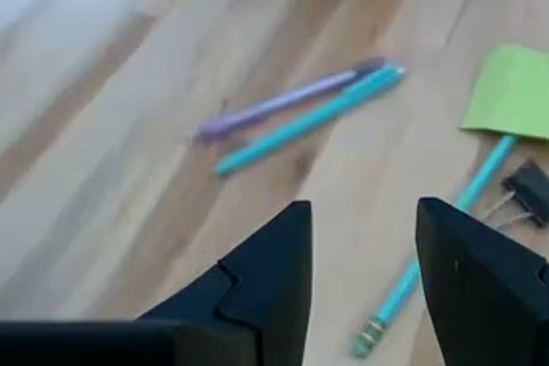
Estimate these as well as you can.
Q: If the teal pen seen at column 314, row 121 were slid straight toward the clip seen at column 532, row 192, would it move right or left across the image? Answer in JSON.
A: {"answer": "right"}
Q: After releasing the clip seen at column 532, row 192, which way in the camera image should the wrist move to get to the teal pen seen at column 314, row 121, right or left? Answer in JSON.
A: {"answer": "left"}
